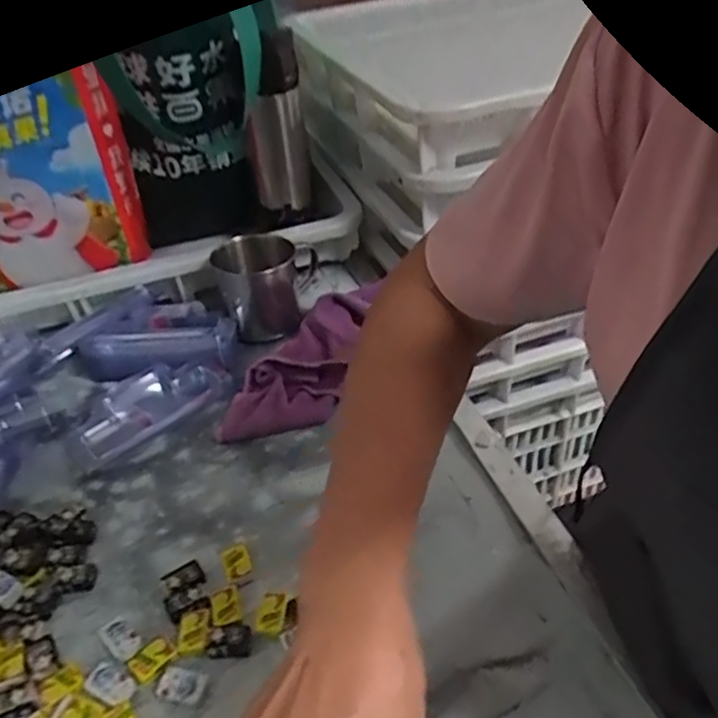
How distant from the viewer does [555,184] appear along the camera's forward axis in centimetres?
29.8

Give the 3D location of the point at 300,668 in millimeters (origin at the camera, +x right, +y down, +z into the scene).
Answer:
(-25, 130, 271)

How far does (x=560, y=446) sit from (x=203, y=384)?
0.56m

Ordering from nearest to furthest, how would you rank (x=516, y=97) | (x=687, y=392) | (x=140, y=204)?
(x=687, y=392)
(x=516, y=97)
(x=140, y=204)

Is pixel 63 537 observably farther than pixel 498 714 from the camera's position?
Yes

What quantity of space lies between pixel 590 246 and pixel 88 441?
425mm

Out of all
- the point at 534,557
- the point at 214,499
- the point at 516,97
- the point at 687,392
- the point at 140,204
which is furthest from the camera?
the point at 140,204

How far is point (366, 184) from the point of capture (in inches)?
27.73

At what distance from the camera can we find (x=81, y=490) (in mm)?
501

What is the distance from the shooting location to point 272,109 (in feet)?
2.03

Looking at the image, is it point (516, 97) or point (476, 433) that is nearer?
point (476, 433)

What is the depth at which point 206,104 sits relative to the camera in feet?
1.98

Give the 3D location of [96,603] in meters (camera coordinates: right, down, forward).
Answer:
(-0.174, 0.162, 0.425)

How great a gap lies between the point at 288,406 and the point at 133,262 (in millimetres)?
252

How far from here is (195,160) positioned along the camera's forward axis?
2.117 feet

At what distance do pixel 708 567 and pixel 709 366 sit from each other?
0.255 ft

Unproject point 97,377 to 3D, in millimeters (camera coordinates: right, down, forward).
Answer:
(-247, 18, 609)

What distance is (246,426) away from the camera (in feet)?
1.73

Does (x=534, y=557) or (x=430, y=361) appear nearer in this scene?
(x=430, y=361)

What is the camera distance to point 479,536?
1.451 feet

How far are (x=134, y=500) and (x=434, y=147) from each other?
0.38 meters

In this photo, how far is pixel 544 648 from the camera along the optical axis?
0.37 metres

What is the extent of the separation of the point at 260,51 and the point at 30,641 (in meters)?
0.48
